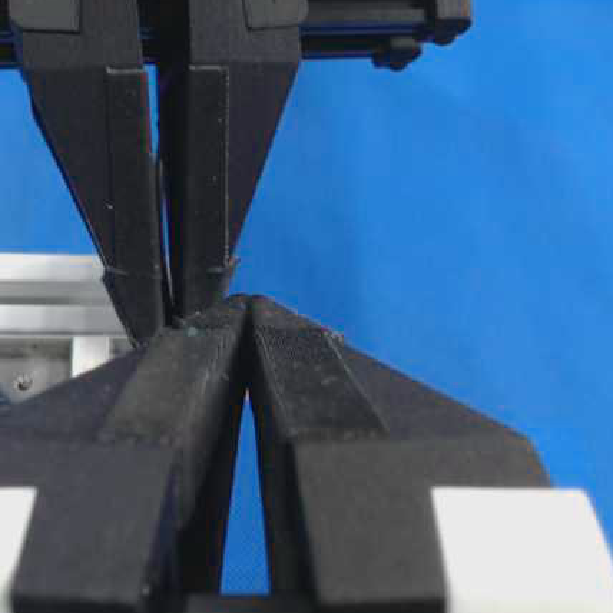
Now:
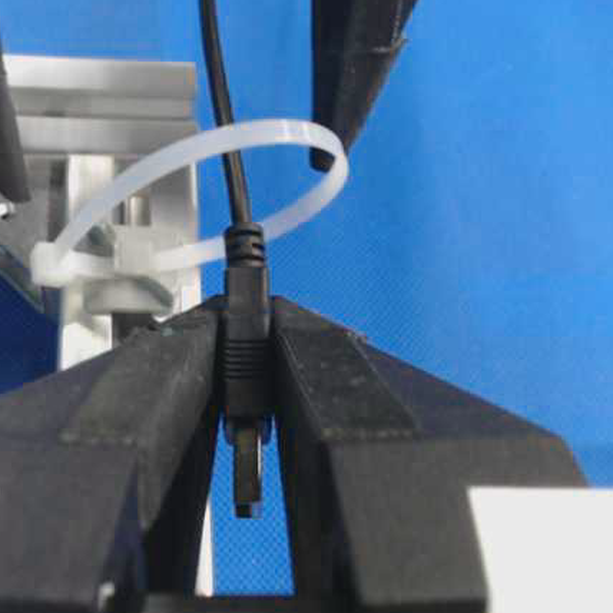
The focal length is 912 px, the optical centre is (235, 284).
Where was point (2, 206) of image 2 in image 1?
[19, 378]
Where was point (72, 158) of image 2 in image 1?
[76, 339]
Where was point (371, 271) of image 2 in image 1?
hidden
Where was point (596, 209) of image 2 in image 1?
[511, 367]
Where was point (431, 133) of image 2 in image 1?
[373, 304]
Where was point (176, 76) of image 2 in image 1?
hidden
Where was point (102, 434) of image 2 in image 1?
on the gripper
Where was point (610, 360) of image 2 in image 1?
hidden
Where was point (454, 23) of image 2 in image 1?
[392, 208]
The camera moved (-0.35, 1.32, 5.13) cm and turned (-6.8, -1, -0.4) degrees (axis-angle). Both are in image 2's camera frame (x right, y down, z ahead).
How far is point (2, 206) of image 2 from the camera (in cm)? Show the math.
Match in image 1: (19, 378)
Lens distortion: small
Without the rotation = (19, 378) rotated by (6.8, 1, 0.4) degrees = (37, 268)
Disparity in y = 268 - 206 = 62 px
Pixels from centre = 268 - 284 = -16 px
Depth = (focal length * move down - pixels from centre * move ahead) / disparity = (912 * 1.32 - (-16) * 5.13) / 62 = (1203.84 - (-82.08)) / 62 = 1285.92 / 62 = 20.7 cm
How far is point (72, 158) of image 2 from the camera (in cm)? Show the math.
Match in image 1: (76, 339)
Lens distortion: small
Without the rotation = (76, 339) rotated by (6.8, 1, 0.4) degrees = (92, 230)
Disparity in y = 230 - 158 = 72 px
Pixels from centre = 230 - 284 = -54 px
Depth = (focal length * move down - pixels from centre * move ahead) / disparity = (912 * 1.32 - (-54) * 5.13) / 72 = (1203.84 - (-277.02)) / 72 = 1480.86 / 72 = 20.6 cm
